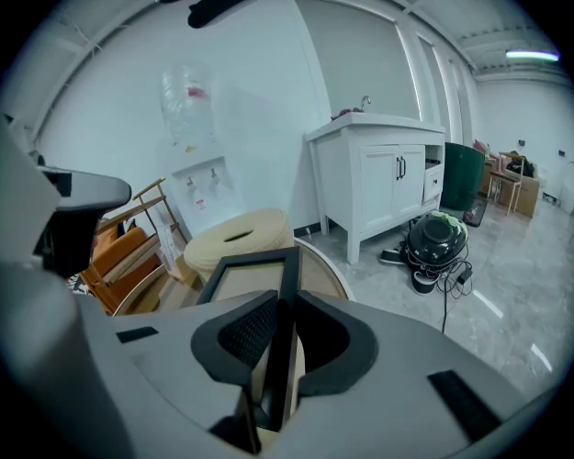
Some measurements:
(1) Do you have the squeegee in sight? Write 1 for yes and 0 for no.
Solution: 0
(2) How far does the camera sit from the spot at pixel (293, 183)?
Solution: 98.0 cm
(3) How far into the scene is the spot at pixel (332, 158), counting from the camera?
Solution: 69.3 cm
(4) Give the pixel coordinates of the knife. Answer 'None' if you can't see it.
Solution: None
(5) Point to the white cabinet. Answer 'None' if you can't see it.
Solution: (378, 175)
